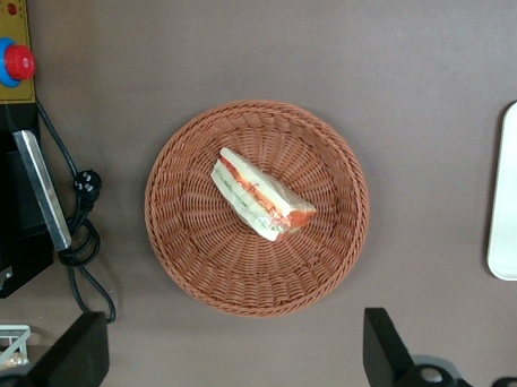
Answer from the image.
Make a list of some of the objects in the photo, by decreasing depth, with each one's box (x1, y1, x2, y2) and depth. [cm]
1. round wicker basket: [145, 101, 369, 317]; 62.3 cm
2. black power cord: [36, 98, 117, 324]; 59.5 cm
3. packaged bread: [212, 147, 317, 241]; 50.9 cm

